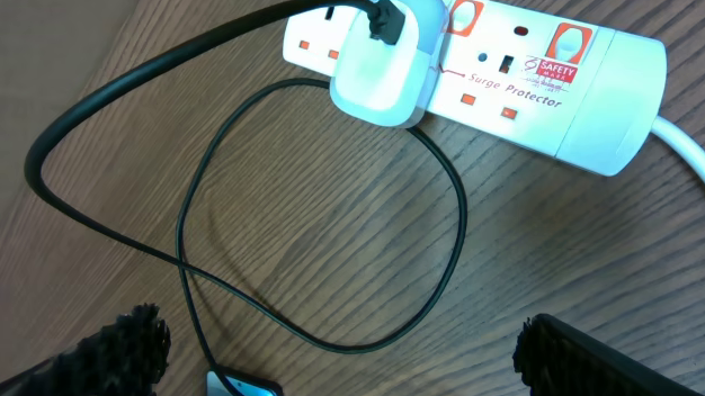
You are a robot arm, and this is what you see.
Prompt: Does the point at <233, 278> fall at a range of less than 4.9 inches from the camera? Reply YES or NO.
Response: NO.

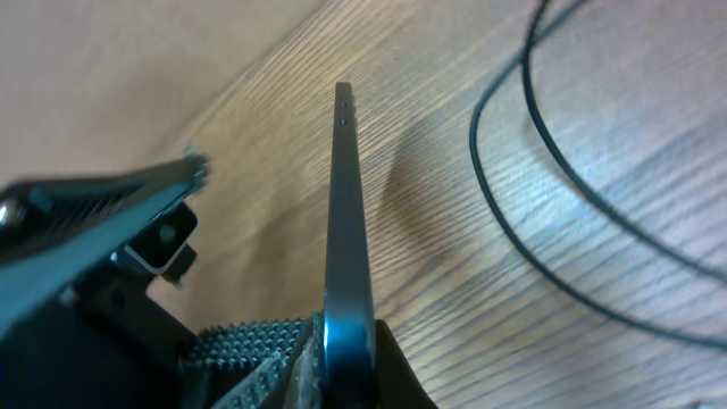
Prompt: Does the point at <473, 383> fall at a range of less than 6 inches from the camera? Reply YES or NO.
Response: NO.

